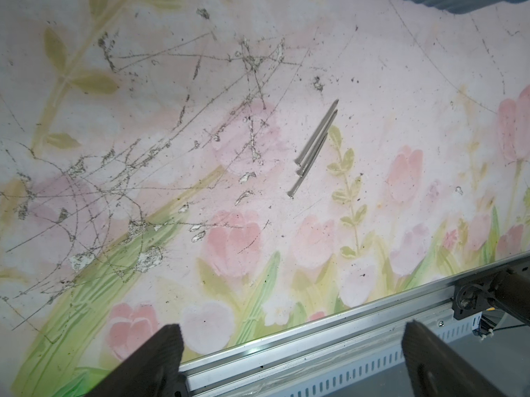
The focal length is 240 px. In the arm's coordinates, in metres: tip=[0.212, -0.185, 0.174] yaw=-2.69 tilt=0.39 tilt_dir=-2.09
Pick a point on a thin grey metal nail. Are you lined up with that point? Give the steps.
Thin grey metal nail: at (326, 118)
Where the gripper would land: (242, 217)
Offset right in the picture ≈ 0.090 m
Offset up in the picture ≈ 0.092 m
Picture right, in the arm's axes = (cos(yaw), sin(yaw)) = (cos(-2.69), sin(-2.69)) = (-0.900, -0.436)
Picture up, in the arm's axes = (-sin(yaw), cos(yaw)) = (0.436, -0.900)
Move = offset right × picture right + offset up × picture up = 0.090 × (-0.900, -0.436) + 0.092 × (0.436, -0.900) = (-0.041, -0.122) m
New position = tip + move = (0.212, -0.185) + (-0.041, -0.122) = (0.171, -0.307) m
Distance to move = √((-0.041)² + (-0.122)²) = 0.129 m
Lined up (within 0.02 m)? 0.129 ≥ 0.02, so no
